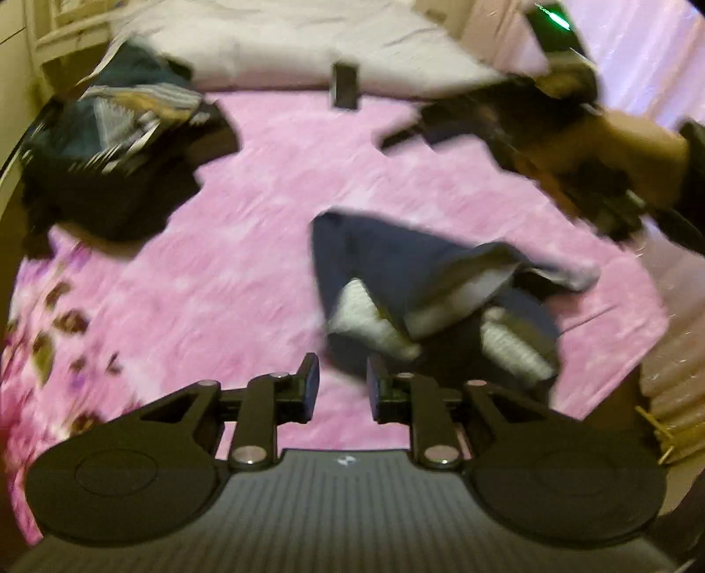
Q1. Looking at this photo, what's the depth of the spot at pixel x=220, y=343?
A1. 344 millimetres.

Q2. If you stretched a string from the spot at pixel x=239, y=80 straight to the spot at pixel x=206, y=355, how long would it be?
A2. 684 millimetres.

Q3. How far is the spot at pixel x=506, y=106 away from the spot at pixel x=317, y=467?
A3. 222 millimetres.

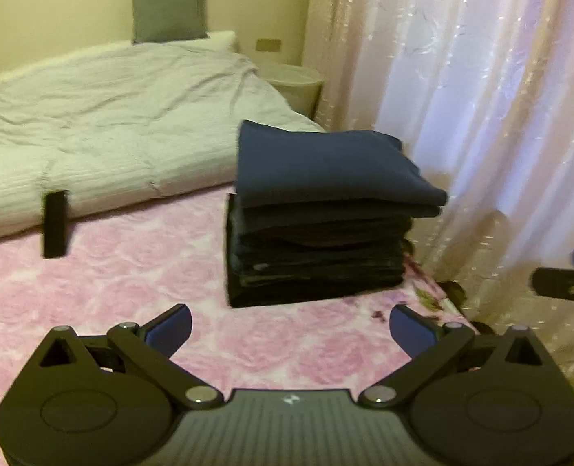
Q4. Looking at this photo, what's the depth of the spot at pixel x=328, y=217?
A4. 453 millimetres.

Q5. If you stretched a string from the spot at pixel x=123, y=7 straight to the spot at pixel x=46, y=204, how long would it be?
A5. 1184 millimetres.

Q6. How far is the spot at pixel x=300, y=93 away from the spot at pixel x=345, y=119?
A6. 290 millimetres.

